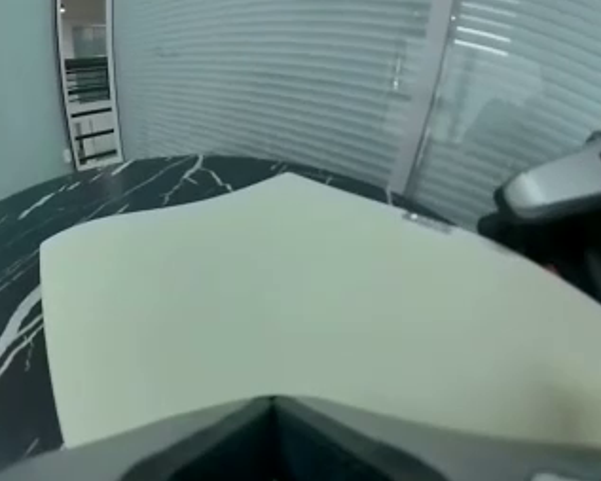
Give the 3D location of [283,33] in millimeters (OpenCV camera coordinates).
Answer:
(-25, -438, 536)

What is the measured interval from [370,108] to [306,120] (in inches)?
5.60

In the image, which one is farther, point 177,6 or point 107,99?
point 107,99

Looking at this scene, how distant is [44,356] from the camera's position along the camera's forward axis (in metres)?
0.149

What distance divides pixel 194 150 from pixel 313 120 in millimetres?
418

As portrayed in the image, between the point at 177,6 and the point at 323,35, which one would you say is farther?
the point at 177,6

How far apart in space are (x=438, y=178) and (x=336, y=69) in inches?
11.07

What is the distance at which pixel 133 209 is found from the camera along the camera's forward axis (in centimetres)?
34.3

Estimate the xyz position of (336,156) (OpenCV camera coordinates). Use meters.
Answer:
(0.077, -0.176, 0.593)

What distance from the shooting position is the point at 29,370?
0.137 metres

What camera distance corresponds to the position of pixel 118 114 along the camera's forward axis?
964mm

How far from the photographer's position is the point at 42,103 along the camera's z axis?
1213 millimetres

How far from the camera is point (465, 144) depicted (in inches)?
17.85

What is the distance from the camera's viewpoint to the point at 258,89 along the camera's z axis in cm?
62.4

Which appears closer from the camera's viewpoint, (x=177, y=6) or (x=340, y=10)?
(x=340, y=10)

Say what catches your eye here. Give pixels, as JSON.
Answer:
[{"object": "folder", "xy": [325, 315]}]

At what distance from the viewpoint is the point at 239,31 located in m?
0.581

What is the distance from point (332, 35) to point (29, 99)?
5.807 feet
